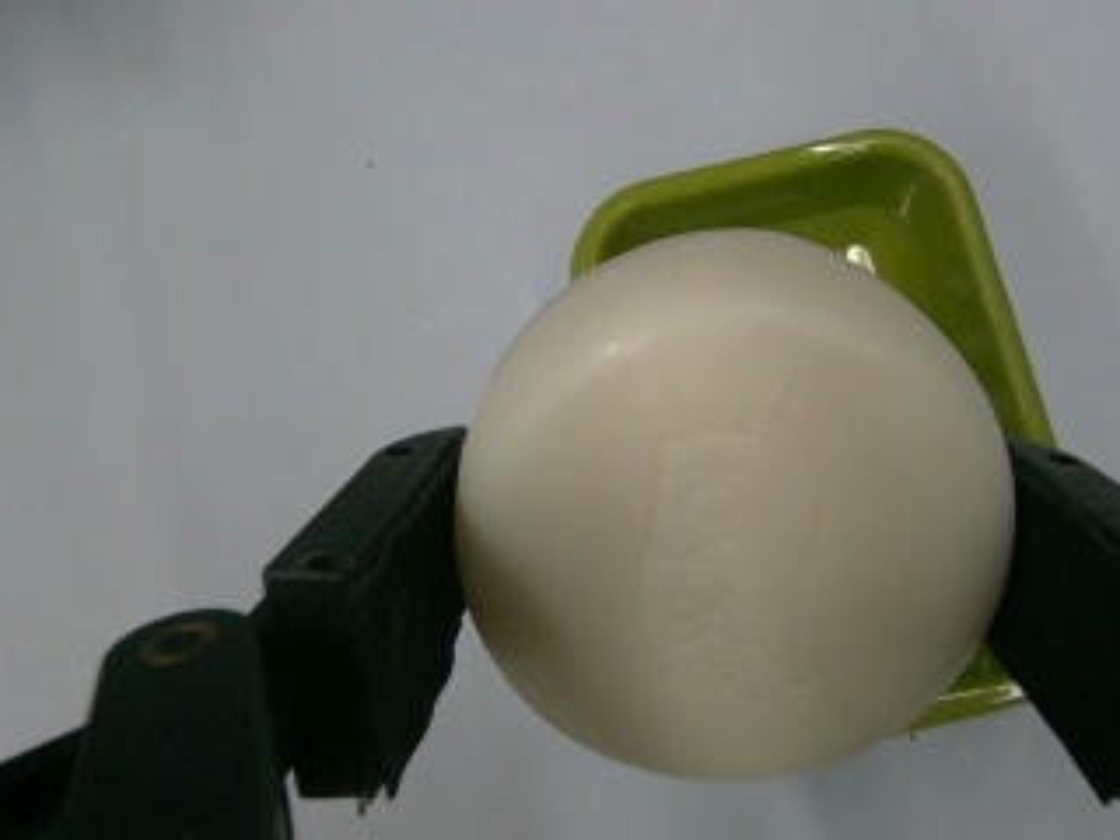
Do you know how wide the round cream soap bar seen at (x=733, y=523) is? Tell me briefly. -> The width across the round cream soap bar seen at (x=733, y=523) works out to 5.9 cm.
